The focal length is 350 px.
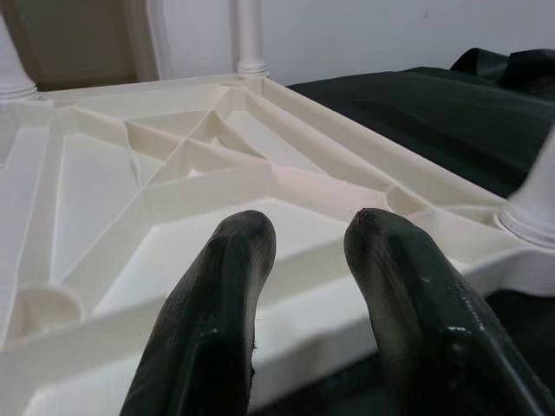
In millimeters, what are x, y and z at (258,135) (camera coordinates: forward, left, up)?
(399, 24, 81)

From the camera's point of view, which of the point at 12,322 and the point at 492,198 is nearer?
the point at 12,322

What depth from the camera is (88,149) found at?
13.95 inches

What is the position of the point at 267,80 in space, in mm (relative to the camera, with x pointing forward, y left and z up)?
(522, 19, 189)

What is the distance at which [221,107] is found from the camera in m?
0.436

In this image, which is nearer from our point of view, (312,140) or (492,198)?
(492,198)

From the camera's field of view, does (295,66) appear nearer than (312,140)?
No

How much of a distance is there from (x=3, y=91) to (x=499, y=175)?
1.798 feet

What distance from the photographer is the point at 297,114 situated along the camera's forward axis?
1.388 ft

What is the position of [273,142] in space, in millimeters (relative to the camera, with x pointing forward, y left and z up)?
(379, 7, 70)

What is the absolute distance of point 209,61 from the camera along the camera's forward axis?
56.1 cm

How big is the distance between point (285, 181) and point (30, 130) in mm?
298

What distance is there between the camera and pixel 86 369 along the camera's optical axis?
145 mm

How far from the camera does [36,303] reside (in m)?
0.162

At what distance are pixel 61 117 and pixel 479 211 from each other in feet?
1.416

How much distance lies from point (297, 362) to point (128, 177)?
0.223 metres

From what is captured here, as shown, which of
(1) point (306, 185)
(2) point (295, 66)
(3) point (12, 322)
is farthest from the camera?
(2) point (295, 66)

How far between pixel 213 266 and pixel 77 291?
140mm

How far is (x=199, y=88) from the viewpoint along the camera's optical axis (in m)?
0.483

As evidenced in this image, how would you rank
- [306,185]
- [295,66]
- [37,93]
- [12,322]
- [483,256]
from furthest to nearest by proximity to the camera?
1. [295,66]
2. [37,93]
3. [306,185]
4. [483,256]
5. [12,322]

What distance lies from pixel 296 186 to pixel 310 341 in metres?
0.148

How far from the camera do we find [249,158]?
11.66 inches

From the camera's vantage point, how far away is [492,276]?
0.642ft
